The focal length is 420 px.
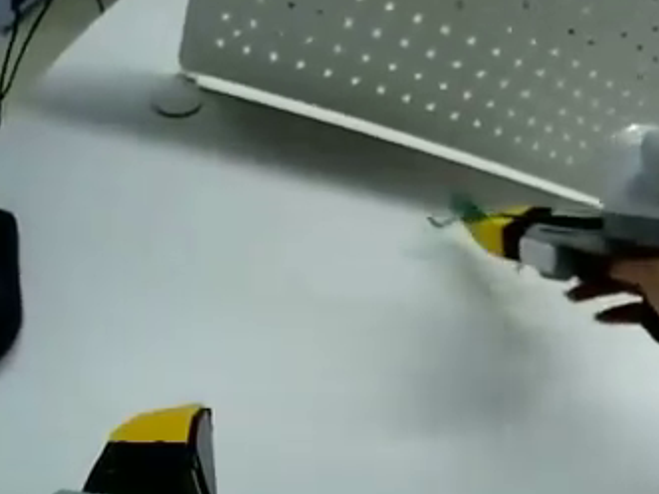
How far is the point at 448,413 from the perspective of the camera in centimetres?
25.7

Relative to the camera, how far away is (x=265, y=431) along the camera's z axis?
224mm

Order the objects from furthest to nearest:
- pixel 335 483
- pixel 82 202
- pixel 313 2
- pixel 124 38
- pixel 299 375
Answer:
pixel 124 38 → pixel 313 2 → pixel 82 202 → pixel 299 375 → pixel 335 483

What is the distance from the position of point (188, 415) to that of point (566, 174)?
468 millimetres

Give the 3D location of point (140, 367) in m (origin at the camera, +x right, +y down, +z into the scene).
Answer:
(-0.114, 0.070, 0.224)

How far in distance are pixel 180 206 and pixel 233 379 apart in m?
0.130

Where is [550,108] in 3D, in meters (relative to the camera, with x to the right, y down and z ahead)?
(0.214, -0.138, 0.361)

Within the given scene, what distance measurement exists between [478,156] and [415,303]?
0.671 ft

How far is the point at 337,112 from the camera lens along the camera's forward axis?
390 millimetres

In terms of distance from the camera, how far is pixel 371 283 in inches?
11.95

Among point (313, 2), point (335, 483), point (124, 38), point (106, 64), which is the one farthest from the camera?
point (124, 38)

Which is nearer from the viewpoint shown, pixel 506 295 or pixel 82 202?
pixel 82 202

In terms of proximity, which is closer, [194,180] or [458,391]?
[458,391]

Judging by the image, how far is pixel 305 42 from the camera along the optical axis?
33.5cm

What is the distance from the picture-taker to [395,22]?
31.3cm

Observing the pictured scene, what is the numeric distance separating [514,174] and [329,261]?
26.2 centimetres

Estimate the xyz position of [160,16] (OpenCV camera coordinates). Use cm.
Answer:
(-22.1, -25.9, 42.5)

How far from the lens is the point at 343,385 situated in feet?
0.832

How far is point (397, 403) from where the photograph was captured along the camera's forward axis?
25.4 centimetres

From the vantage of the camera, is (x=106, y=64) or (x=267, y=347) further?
(x=106, y=64)

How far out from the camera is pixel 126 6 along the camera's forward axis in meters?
0.422

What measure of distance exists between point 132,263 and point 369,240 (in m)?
0.178

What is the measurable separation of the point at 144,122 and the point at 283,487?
29.2cm
